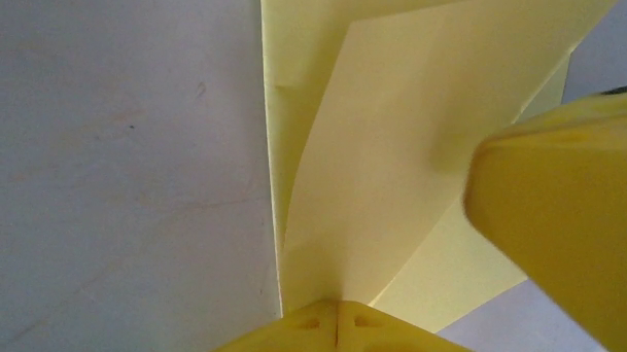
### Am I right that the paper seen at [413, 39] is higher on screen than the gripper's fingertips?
yes

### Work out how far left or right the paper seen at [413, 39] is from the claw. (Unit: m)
0.015 m to the right

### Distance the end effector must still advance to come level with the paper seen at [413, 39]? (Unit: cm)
1.5 cm

